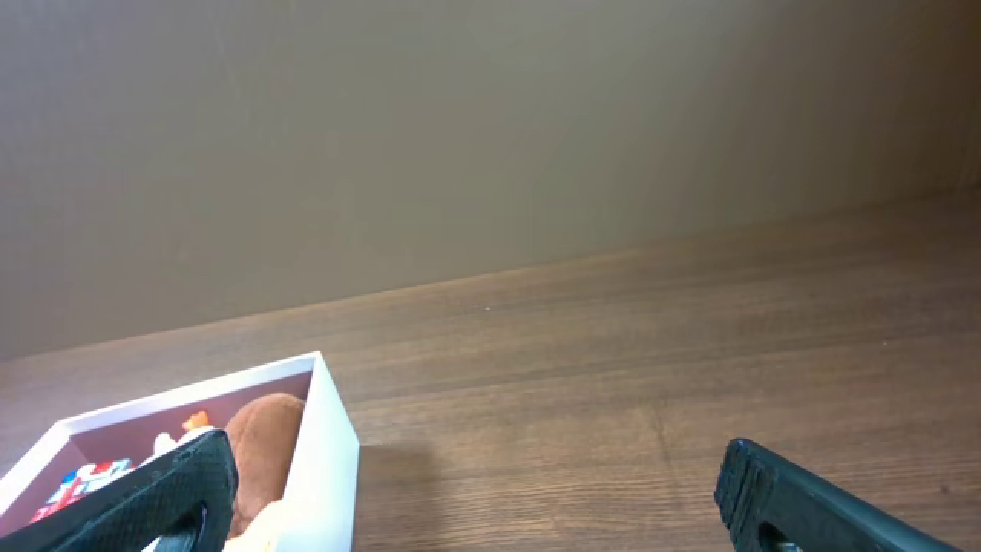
the brown toy at <264, 427> side-to-side offset relative to the gripper (inches; use signs: + is right): -5.4
the brown toy at <264, 427> depth along approach from the fingertips (inches): 6.4
